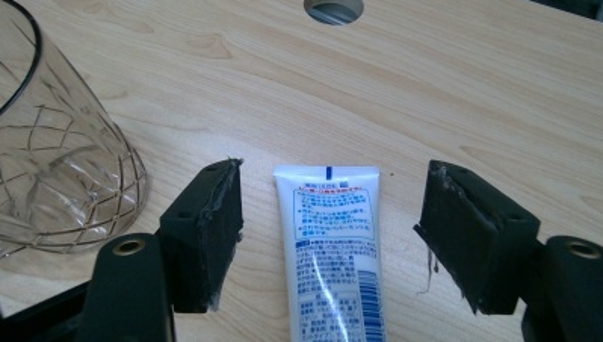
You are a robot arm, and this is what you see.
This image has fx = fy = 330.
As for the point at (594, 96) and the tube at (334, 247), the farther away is the point at (594, 96).
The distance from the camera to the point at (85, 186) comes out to 14.4 centimetres.
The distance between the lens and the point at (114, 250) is 6.3 centimetres.
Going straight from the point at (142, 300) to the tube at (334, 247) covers 11.0 centimetres.
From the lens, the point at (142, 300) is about 5.2 centimetres away.
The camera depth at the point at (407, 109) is 22.4 centimetres.
